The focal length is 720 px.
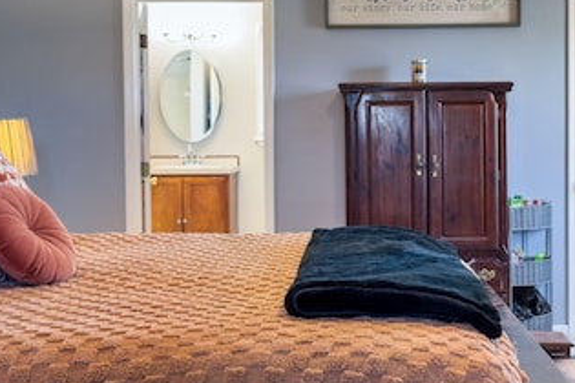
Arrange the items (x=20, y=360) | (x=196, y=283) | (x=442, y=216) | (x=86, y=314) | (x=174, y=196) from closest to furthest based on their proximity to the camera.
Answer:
1. (x=20, y=360)
2. (x=86, y=314)
3. (x=196, y=283)
4. (x=442, y=216)
5. (x=174, y=196)

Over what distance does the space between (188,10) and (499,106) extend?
9.75ft

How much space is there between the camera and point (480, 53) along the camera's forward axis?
433cm

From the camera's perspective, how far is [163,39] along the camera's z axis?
5949 mm

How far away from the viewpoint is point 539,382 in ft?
5.25

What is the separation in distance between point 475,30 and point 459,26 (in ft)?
0.35

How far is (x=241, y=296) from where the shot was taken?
1842mm

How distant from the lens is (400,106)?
3984 millimetres

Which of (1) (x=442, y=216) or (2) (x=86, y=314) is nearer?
(2) (x=86, y=314)

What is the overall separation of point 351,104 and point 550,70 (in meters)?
1.33

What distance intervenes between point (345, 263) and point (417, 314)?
0.35 metres

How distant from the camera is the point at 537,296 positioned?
4.31 metres

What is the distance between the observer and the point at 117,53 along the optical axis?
14.4 feet

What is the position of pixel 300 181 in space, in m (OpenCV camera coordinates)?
(0.08, -0.06, 4.43)

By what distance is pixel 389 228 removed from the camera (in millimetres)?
2587

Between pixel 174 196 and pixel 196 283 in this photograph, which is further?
pixel 174 196

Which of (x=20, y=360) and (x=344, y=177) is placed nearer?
(x=20, y=360)

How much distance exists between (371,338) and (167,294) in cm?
65

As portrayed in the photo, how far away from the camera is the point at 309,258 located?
2.09 metres

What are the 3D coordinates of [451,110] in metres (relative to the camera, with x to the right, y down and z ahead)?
(0.92, -0.45, 3.95)

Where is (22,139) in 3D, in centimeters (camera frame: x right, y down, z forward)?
(-121, -24, 336)

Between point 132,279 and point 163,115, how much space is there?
4.02 m

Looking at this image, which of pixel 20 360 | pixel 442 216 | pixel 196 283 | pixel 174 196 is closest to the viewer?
pixel 20 360
